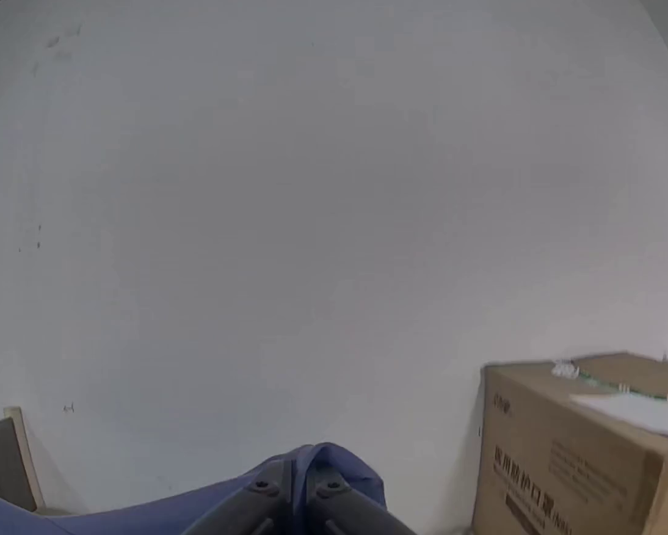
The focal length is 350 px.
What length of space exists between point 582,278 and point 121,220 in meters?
1.36

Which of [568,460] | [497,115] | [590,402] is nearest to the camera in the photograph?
[568,460]

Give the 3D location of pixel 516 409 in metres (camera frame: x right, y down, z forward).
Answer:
(0.421, 0.300, 0.672)

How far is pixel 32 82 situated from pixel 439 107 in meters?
1.54

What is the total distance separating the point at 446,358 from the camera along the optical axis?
2.827 ft

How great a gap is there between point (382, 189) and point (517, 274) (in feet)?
1.42

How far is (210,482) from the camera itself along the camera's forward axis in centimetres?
81.2

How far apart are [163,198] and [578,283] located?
1220mm

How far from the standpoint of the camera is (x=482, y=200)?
899 mm

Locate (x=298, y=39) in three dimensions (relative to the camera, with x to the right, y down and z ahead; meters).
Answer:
(-0.090, -0.717, 0.946)

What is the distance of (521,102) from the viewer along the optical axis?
36.57 inches

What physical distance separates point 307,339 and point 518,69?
1.09 m

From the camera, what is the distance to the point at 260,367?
0.85 meters

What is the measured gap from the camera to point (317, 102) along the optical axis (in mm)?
923

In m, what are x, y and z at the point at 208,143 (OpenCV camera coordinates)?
(-0.344, -0.360, 0.911)

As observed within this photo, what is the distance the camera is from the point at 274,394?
2.772ft

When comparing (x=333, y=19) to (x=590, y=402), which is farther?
(x=333, y=19)

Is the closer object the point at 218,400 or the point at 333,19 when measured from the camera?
the point at 218,400

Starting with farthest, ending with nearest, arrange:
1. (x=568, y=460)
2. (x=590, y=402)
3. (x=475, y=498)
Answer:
(x=475, y=498) → (x=590, y=402) → (x=568, y=460)

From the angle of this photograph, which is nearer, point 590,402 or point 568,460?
point 568,460

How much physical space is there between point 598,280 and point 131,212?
55.32 inches

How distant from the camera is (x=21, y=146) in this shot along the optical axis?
913 millimetres

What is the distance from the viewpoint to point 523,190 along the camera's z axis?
2.960ft
